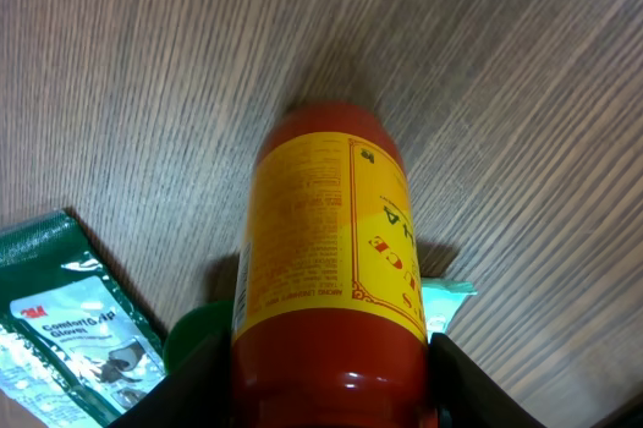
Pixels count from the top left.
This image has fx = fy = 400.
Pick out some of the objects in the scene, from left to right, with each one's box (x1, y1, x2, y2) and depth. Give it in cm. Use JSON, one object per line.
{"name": "green round object", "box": [163, 301, 233, 374], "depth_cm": 20.9}
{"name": "teal plastic wrapper", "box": [422, 278, 477, 340], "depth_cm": 21.0}

